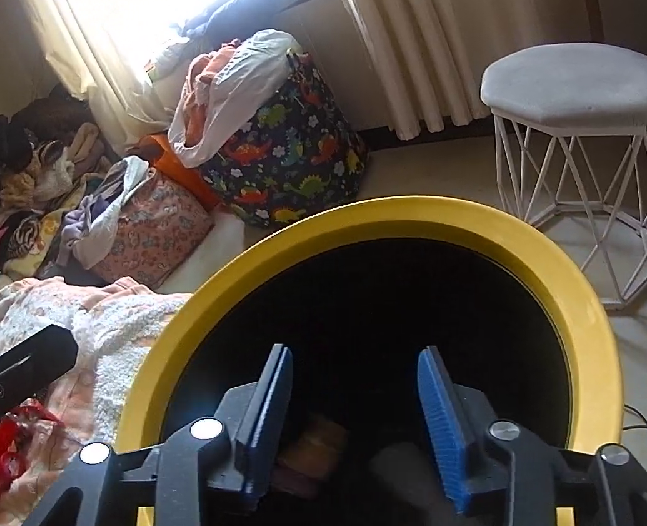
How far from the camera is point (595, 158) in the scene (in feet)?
2.88

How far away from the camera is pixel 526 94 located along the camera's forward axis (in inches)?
18.35

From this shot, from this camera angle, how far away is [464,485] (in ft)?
0.21

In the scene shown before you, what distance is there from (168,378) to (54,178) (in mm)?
1744

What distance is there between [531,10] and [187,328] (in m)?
1.07

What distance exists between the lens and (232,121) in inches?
39.49

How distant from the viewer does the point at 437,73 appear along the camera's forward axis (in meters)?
1.00

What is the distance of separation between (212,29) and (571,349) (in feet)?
5.03

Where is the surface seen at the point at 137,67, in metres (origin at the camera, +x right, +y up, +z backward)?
(-0.869, 0.880, -1.441)

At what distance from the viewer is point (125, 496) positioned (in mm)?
64

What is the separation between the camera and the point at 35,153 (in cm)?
136.4

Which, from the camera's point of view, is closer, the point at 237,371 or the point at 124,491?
the point at 124,491

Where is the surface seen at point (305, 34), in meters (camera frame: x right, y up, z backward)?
(-0.077, 0.787, -1.161)

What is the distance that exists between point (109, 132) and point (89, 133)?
115 millimetres

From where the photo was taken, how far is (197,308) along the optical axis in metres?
0.27

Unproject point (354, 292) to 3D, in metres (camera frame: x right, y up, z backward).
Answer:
(0.022, -0.021, -0.276)

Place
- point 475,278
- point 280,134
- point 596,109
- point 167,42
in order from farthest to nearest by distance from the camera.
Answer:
1. point 167,42
2. point 280,134
3. point 596,109
4. point 475,278

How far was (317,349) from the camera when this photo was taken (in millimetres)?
288

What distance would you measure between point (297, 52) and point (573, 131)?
901 millimetres

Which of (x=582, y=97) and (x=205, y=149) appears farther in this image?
(x=205, y=149)

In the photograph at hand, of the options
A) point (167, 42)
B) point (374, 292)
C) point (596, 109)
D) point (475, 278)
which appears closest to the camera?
point (475, 278)

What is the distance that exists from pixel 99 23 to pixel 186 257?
116.2cm
